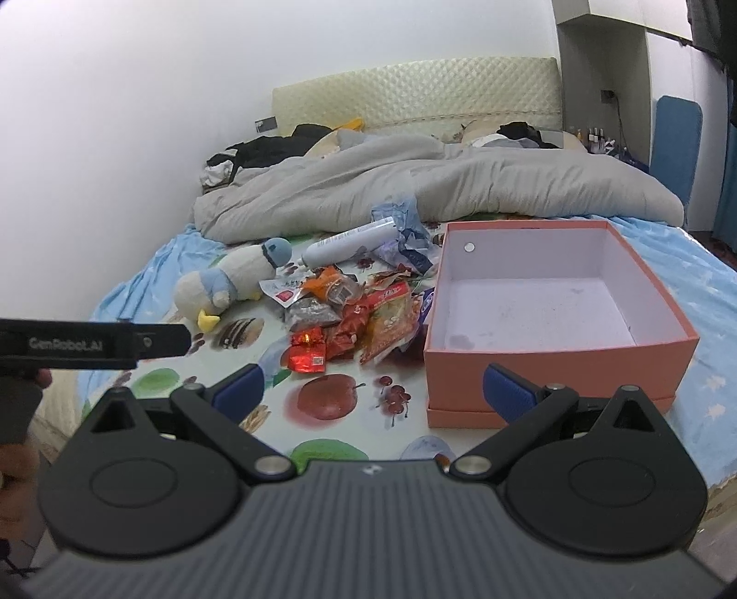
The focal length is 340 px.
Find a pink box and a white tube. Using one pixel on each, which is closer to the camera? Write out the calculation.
Pink box: at (551, 300), depth ≈ 53.2 cm
White tube: at (339, 248), depth ≈ 74.0 cm
Comparison: 53.2 < 74.0
Answer: pink box
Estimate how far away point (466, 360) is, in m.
0.31
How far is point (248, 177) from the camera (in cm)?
148.0
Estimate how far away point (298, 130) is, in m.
1.75
